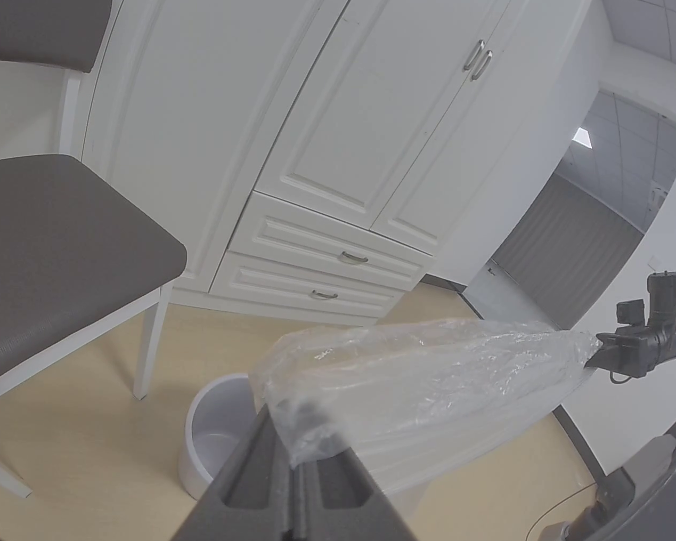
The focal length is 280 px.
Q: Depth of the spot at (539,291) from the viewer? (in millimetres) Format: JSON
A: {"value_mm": 5653}
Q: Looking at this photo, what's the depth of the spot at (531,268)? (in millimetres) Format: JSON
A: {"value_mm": 5858}
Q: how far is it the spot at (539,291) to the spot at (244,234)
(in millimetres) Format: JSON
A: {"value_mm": 6949}
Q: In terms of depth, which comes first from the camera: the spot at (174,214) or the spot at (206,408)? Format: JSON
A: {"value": "spot at (206,408)"}
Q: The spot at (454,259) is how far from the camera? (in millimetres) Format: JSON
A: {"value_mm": 2290}
